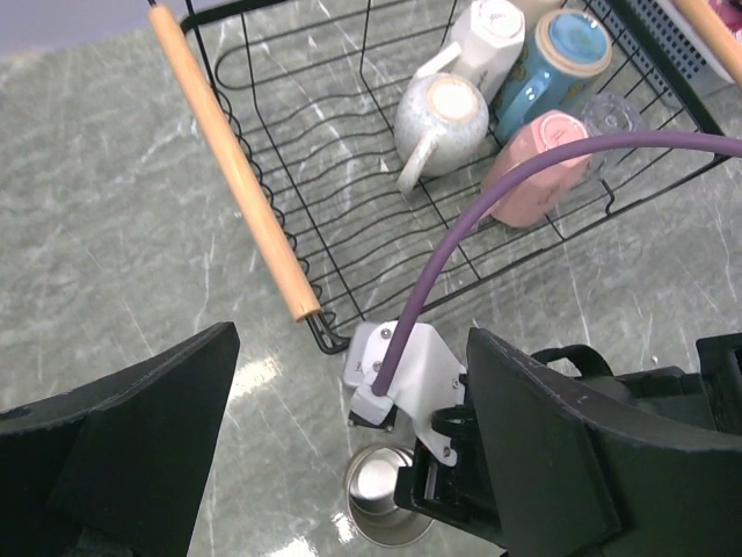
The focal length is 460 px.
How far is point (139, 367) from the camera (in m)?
0.103
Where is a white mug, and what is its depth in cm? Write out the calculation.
Pixel: (442, 122)
Edges: (437, 73), (445, 173)
Apparent span = √((445 - 437)² + (173 - 73)²) = 100 px
True span ≈ 9.8 cm
Depth = focal length × true span / apparent span = 460 × 9.8 / 100 = 45.1 cm
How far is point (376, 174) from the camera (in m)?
0.532
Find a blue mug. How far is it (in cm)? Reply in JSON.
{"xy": [568, 51], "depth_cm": 44.6}
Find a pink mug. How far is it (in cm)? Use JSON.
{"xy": [531, 200], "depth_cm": 45.5}
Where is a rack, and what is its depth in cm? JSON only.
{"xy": [307, 92], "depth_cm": 55.2}
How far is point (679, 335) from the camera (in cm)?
53.6
